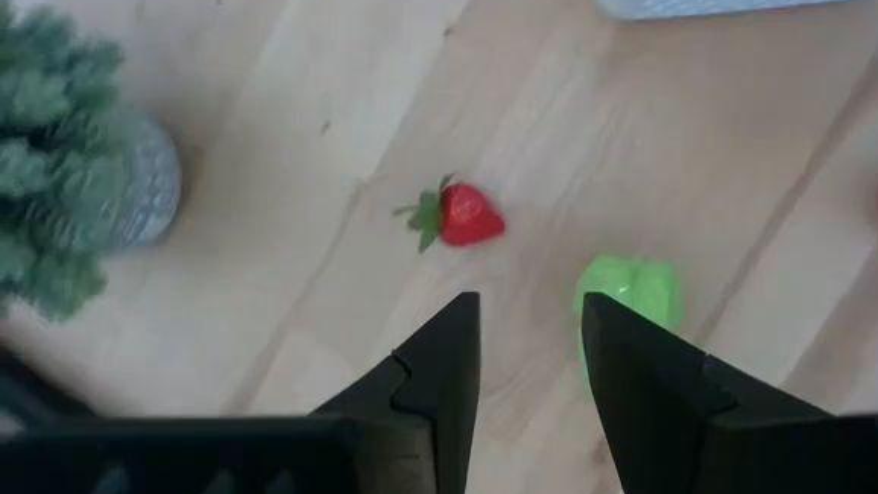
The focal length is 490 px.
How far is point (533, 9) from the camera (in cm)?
25.1
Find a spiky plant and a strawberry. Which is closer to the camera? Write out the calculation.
Spiky plant: pixel (63, 139), depth ≈ 19.4 cm
Strawberry: pixel (453, 215), depth ≈ 23.5 cm
Compare the depths: 19.4 < 23.5
Answer: spiky plant
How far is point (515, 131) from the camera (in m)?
0.255
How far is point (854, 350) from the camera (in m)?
0.233
